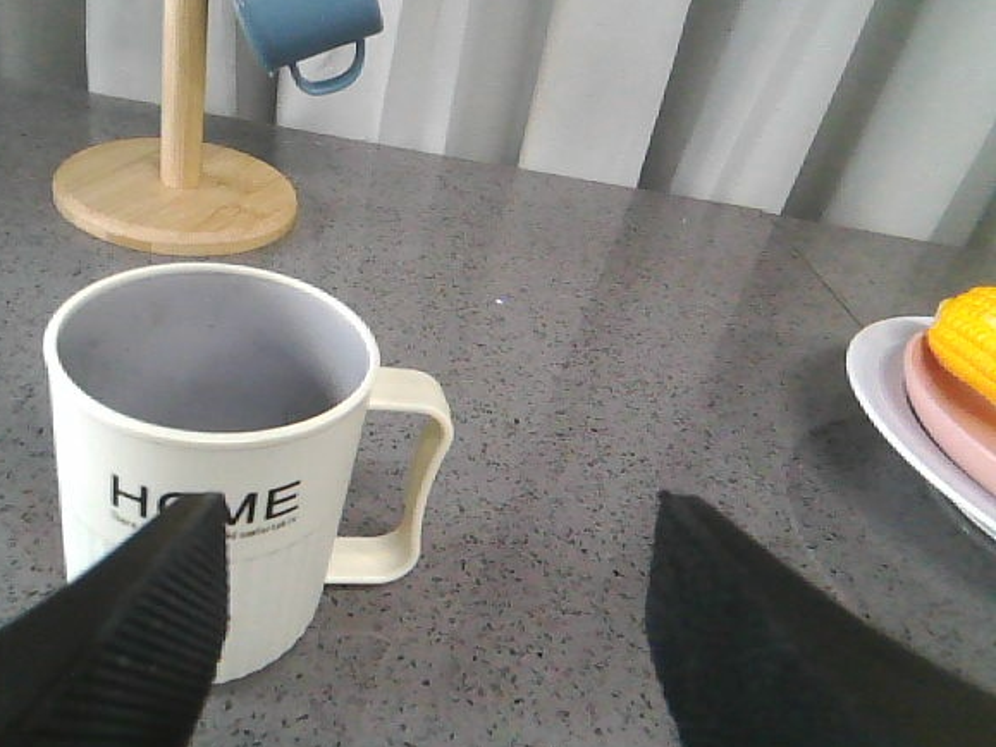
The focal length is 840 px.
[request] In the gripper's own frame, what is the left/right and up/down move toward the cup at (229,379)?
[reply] left: 2.8 in; down: 1.3 in
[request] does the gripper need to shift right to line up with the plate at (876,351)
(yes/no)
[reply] yes
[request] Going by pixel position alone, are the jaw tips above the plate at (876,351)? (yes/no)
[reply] no
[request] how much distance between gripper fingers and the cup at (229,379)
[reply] 6.8 in
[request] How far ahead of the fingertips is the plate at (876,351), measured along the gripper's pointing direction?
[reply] 11.6 in
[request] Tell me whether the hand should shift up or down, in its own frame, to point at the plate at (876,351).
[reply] down
